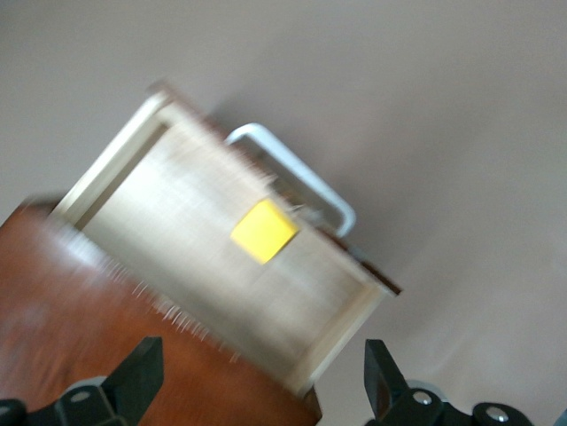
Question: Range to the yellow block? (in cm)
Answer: 37.6 centimetres

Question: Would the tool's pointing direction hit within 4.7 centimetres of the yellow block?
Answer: yes

